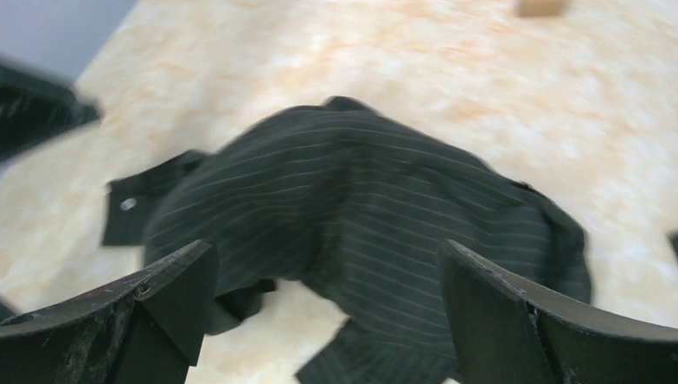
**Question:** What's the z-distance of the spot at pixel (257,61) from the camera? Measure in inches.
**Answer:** 20.7 in

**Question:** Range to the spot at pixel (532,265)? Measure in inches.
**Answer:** 12.3 in

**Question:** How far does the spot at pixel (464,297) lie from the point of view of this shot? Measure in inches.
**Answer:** 4.7 in

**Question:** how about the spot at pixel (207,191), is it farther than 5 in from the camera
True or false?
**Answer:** true

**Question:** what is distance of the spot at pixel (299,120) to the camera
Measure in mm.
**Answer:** 325 mm

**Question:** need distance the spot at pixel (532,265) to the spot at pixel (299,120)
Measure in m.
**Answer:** 0.232 m

